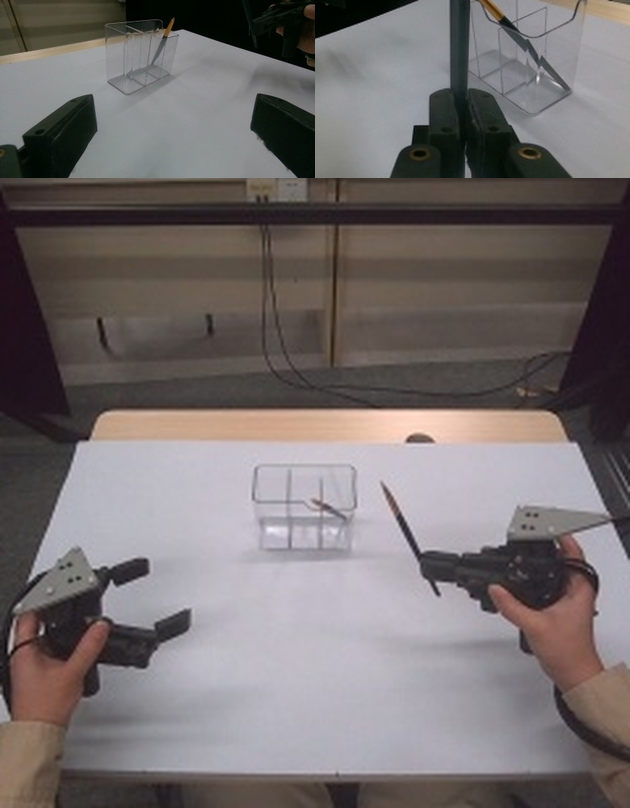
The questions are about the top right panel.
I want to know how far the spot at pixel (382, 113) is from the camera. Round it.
29cm
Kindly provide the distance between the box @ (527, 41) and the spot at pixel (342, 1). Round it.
26cm
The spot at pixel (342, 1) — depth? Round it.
34cm
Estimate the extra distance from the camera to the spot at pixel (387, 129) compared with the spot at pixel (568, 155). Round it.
5cm
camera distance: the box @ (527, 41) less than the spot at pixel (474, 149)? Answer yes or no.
no
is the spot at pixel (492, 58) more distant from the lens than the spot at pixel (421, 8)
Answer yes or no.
no
